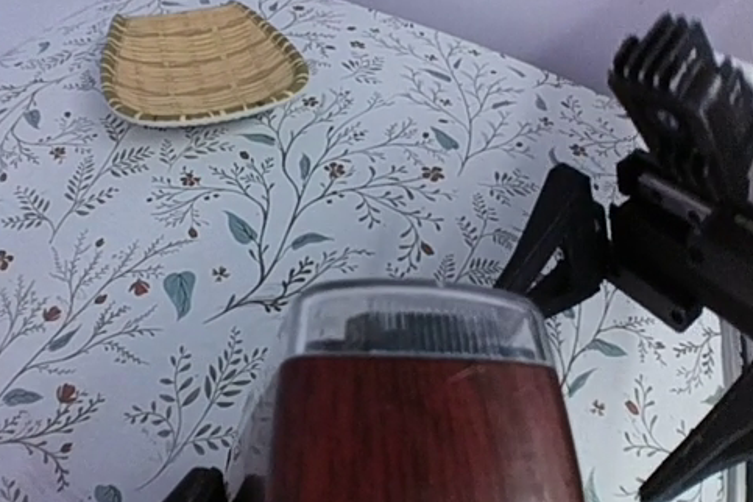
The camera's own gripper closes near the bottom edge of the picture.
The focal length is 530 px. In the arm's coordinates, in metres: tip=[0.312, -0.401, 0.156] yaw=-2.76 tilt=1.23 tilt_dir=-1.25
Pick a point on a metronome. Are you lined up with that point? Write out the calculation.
Metronome: at (415, 438)
Spot straight below the gripper: (372, 497)
Error right in the picture ≈ -0.002 m
Error up in the picture ≈ -0.006 m (measured parallel to the ground, though from here the point appears above the landing spot)
Picture right, in the arm's axes = (cos(yaw), sin(yaw)) = (cos(-2.76), sin(-2.76)) = (-0.928, -0.372)
Picture up, in the arm's axes = (-sin(yaw), cos(yaw)) = (0.372, -0.928)
Move = error right · picture right + error up · picture up = -0.002 · (-0.928, -0.372) + (-0.006) · (0.372, -0.928) = (0.000, 0.006) m
Goal = tip + move = (0.312, -0.401) + (0.000, 0.006) = (0.312, -0.395) m
Length of the move = √(0.000² + 0.006²) = 0.006 m
Lined up (within 0.02 m)? 0.006 < 0.02, so yes
